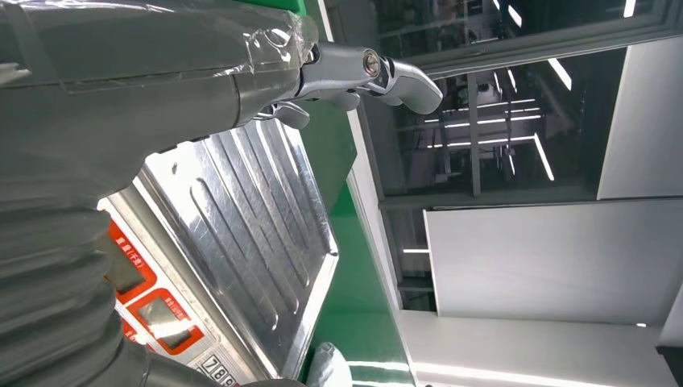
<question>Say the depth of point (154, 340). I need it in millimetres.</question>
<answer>about 262 millimetres</answer>
